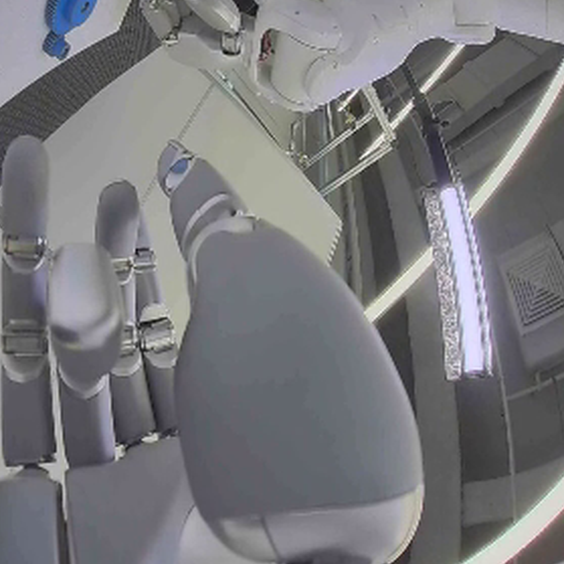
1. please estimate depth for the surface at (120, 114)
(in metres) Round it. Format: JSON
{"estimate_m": 0.96}
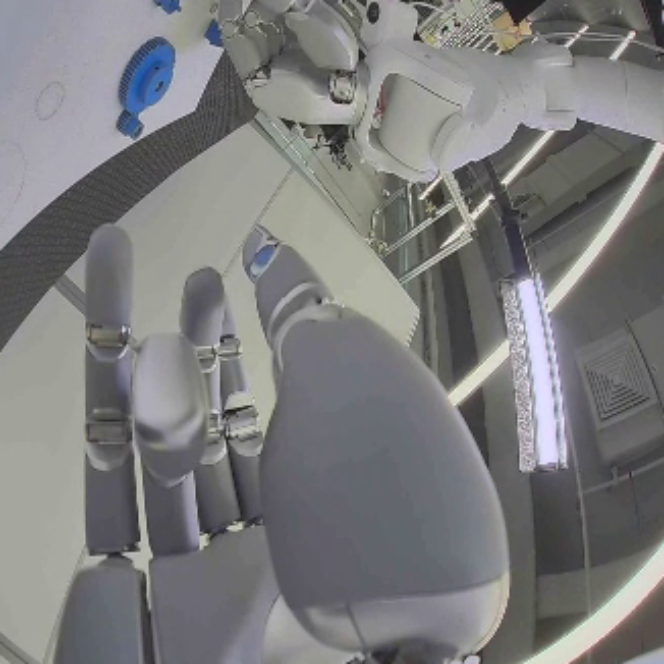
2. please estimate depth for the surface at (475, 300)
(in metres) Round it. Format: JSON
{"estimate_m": 2.76}
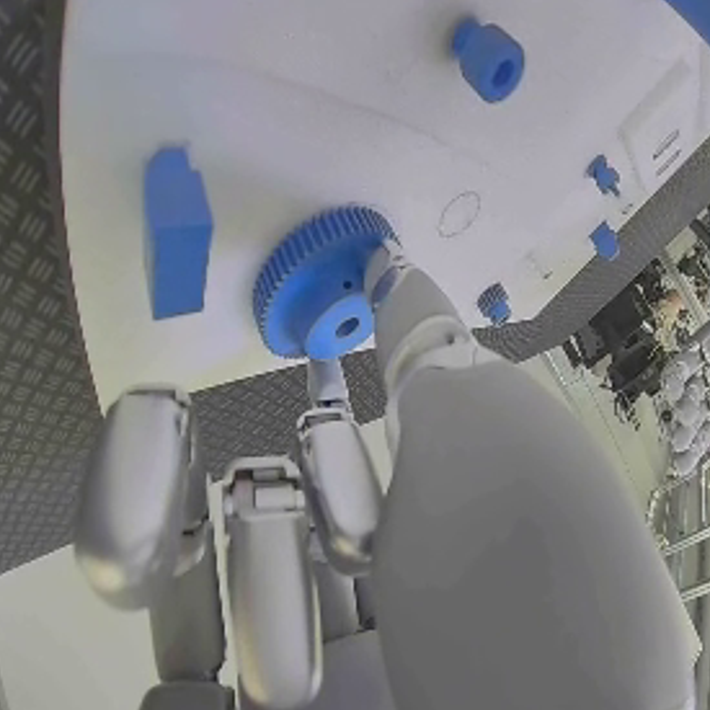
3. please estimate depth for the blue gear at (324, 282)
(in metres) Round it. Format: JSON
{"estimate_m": 0.12}
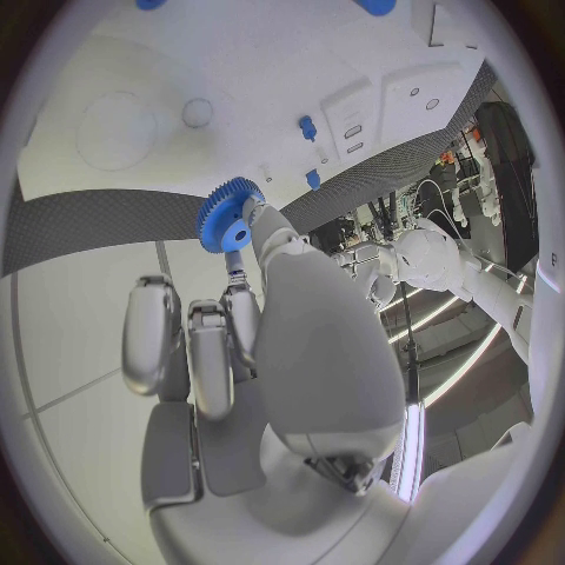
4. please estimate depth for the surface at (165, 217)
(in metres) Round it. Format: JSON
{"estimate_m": 0.20}
